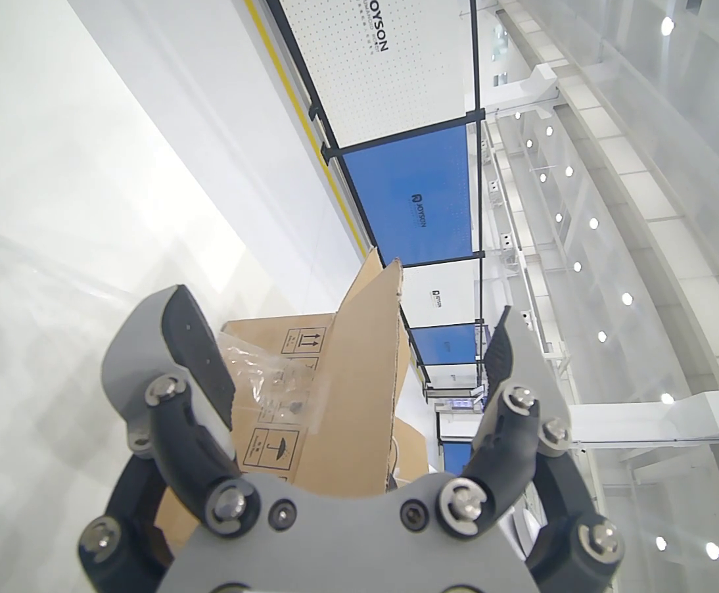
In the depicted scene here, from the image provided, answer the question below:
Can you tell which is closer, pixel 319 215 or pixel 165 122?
pixel 165 122

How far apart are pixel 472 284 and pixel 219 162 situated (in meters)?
3.028

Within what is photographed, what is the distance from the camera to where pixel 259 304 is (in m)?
0.494

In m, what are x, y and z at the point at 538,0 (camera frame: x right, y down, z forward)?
(5.362, -8.864, 8.706)

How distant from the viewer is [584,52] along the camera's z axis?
7905mm

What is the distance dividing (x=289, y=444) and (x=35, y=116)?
1.112 feet

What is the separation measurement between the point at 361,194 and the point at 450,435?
696.7cm

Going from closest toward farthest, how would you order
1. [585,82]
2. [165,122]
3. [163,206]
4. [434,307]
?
[163,206]
[165,122]
[434,307]
[585,82]

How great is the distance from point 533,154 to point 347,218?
9342 millimetres

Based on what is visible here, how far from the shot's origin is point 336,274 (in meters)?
2.465

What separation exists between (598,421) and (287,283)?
7.143 metres

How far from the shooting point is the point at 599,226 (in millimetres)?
7877

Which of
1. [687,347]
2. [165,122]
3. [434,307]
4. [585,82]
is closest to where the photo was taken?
[165,122]

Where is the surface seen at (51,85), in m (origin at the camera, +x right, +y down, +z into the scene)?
(-0.258, -0.177, 0.234)

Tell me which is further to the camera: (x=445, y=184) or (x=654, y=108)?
(x=654, y=108)

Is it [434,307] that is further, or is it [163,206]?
[434,307]

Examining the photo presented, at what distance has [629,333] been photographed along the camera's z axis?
279.30 inches

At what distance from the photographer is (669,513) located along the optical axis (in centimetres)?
607.5

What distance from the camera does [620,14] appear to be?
6.396m

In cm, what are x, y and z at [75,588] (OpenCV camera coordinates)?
(-22.2, 22.8, 21.5)

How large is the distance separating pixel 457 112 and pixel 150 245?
2.301 meters

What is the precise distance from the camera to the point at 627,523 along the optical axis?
22.079ft

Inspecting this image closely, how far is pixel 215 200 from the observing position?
1.238 metres
